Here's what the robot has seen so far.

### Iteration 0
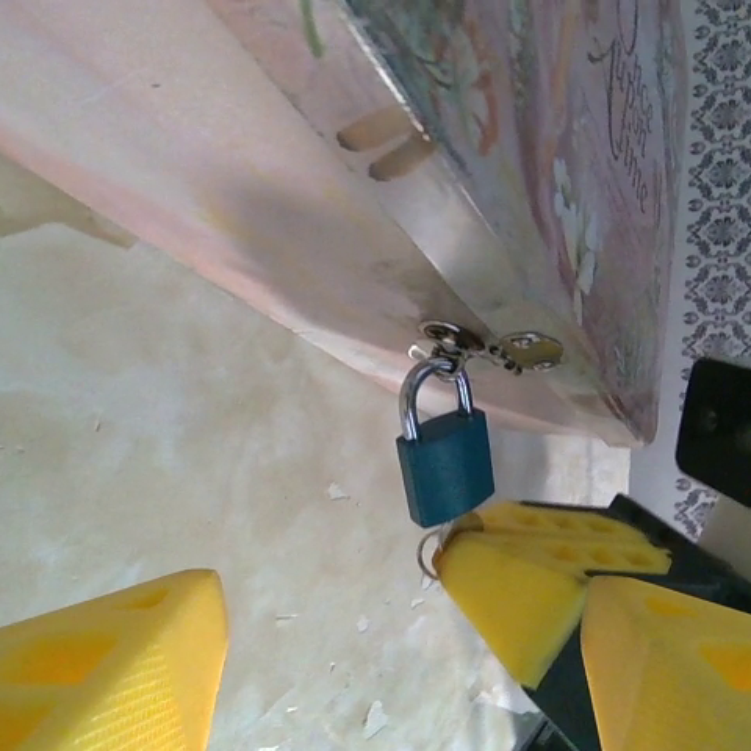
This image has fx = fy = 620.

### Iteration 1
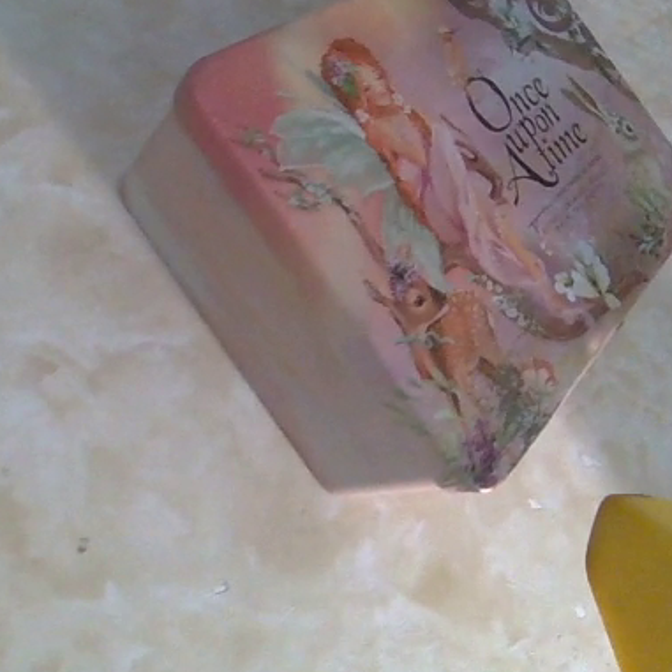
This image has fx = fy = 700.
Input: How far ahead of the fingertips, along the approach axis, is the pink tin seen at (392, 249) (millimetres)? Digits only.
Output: 157
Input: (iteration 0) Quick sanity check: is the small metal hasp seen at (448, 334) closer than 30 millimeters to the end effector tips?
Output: no
